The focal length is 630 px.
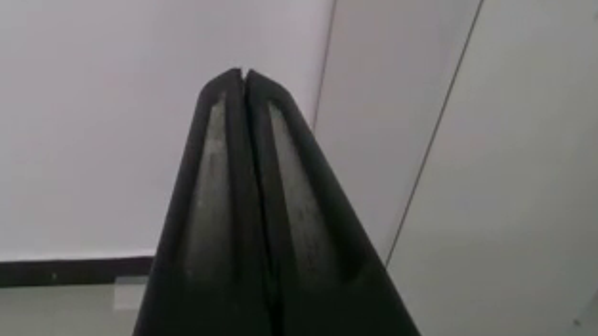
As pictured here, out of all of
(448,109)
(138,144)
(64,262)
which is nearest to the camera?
(448,109)

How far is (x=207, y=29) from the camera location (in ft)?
2.335

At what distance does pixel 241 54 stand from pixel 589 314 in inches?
24.81

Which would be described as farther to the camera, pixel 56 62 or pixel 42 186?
pixel 42 186

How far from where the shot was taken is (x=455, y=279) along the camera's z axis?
2.156 feet

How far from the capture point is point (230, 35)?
0.725 m

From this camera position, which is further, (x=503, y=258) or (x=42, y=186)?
(x=42, y=186)

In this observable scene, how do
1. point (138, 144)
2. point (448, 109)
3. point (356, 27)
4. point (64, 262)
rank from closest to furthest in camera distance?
point (448, 109) < point (356, 27) < point (138, 144) < point (64, 262)

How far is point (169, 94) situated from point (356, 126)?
0.827ft

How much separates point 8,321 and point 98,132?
0.399 metres

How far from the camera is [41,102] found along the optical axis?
74.7 cm

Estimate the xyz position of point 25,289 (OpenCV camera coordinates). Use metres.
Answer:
(-0.458, 0.206, 1.016)

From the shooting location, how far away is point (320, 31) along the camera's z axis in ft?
2.442

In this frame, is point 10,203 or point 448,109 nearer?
point 448,109

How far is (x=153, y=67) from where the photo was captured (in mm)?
741

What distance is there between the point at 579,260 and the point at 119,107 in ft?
1.751

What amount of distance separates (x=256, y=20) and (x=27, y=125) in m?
0.326

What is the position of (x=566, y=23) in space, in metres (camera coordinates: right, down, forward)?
(0.167, -0.093, 0.427)

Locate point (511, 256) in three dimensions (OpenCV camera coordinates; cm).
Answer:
(19.5, 8.2, 64.4)

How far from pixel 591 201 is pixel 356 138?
212 millimetres

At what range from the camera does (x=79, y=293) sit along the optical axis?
102.6 cm

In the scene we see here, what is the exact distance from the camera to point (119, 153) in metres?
0.838

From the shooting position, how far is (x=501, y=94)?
0.465m
